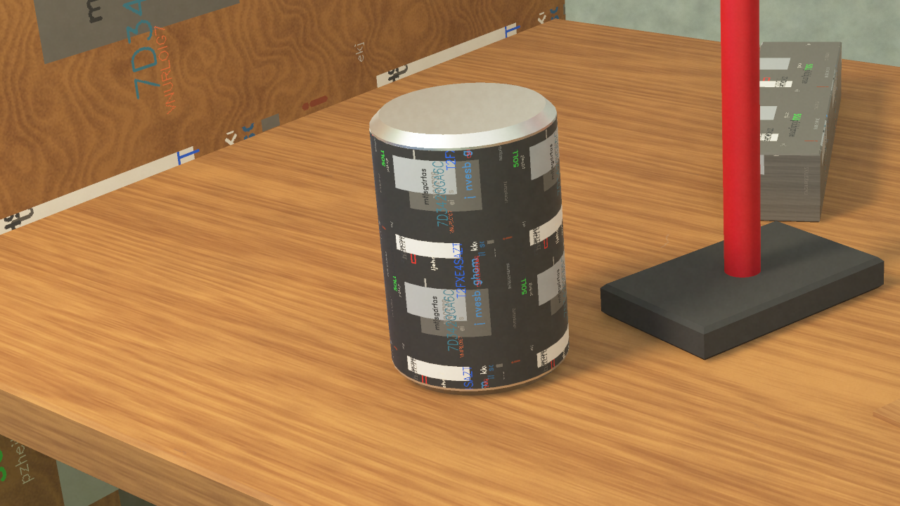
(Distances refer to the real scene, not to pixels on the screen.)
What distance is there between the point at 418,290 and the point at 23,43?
0.321 metres

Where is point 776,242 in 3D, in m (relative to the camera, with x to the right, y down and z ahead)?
(0.147, -0.005, 0.757)

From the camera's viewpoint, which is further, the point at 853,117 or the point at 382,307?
the point at 853,117

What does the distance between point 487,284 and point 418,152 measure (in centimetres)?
5.9

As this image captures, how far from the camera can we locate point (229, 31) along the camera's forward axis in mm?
976

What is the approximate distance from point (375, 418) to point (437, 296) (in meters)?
0.054

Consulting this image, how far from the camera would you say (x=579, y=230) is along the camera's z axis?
82.9 cm

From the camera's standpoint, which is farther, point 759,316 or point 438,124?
point 759,316

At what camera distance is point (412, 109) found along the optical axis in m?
0.665

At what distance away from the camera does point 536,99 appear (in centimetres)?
66.5

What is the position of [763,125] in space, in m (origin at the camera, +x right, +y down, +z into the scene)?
(0.157, -0.064, 0.846)

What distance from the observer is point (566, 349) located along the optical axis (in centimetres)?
69.1

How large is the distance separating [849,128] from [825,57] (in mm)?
42

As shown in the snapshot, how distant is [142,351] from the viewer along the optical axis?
0.737 meters

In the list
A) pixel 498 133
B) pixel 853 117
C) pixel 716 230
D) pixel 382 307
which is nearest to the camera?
pixel 498 133

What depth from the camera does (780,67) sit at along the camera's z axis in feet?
3.070

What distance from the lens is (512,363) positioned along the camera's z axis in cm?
66.7
